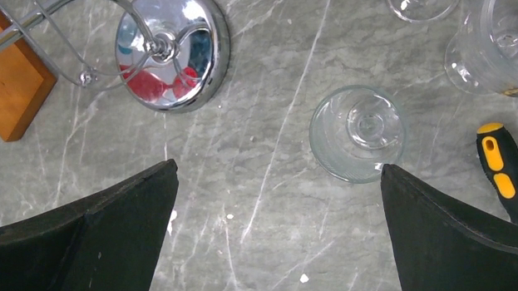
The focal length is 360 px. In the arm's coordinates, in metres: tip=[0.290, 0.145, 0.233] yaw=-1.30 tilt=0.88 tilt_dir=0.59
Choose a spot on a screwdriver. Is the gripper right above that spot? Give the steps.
Screwdriver: pixel (498, 151)
Going straight down, the gripper lands at: (364, 133)
Gap right in the picture ≈ 0.113 m
Gap up in the picture ≈ -0.012 m
Picture right, in the arm's axes = (cos(yaw), sin(yaw)) = (cos(-1.30), sin(-1.30)) = (0.267, -0.964)
Picture up, in the arm's axes = (-sin(yaw), cos(yaw)) = (0.964, 0.267)
Move = gap right × picture right + gap up × picture up = 0.113 × (0.267, -0.964) + (-0.012) × (0.964, 0.267) = (0.019, -0.112) m
Target = tip + move = (0.290, 0.145) + (0.019, -0.112) = (0.309, 0.033) m
Distance to move = √(0.019² + (-0.112)²) = 0.114 m
Lined up (within 0.02 m)? 0.114 ≥ 0.02, so no
